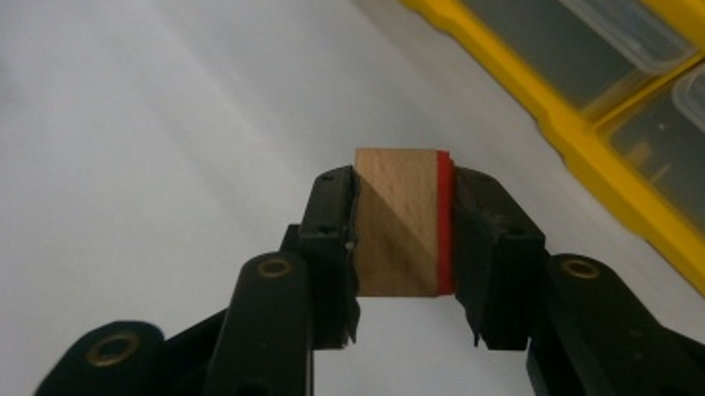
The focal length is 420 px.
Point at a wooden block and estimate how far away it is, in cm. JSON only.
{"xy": [402, 252], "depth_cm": 9.4}
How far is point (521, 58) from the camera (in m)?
0.23
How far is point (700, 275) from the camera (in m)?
0.21
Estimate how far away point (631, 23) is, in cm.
15.8
